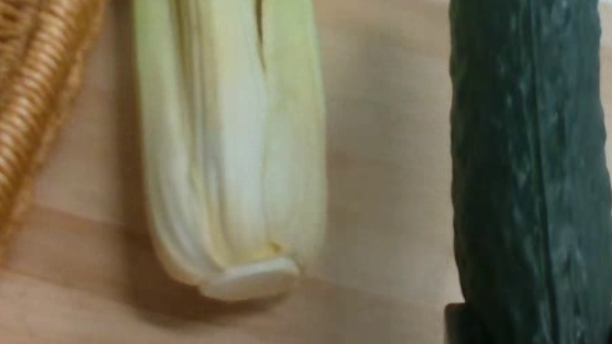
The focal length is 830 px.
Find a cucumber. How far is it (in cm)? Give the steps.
Pixel: (534, 234)
Endpoints: (453, 174), (607, 167)
Size in the image = √((607 - 453)² + (174 - 167)²) = 154 px
Actual size ≈ 3.0 cm
Depth = focal length × actual size / size in the image = 830 × 3.0 / 154 = 16.2 cm
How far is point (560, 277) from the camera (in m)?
0.151
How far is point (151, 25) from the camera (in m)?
0.276
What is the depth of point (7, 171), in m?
0.207
